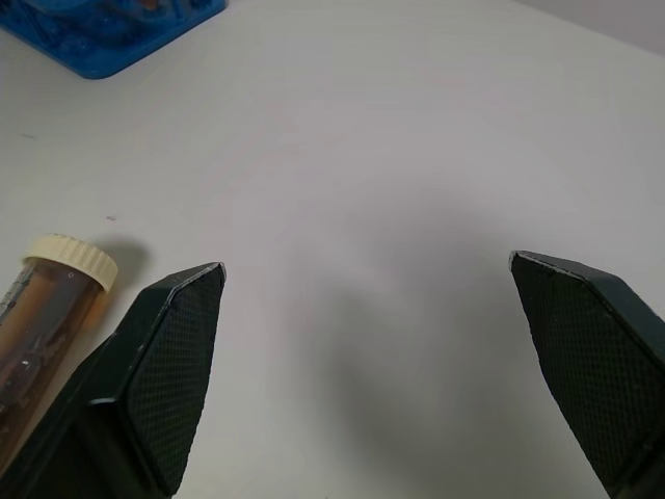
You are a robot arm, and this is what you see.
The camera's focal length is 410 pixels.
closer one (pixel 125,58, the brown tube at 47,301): The brown tube at 47,301
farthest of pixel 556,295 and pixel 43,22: Pixel 43,22
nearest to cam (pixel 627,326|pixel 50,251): Pixel 627,326
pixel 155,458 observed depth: 6.3 cm
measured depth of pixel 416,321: 16.8 cm
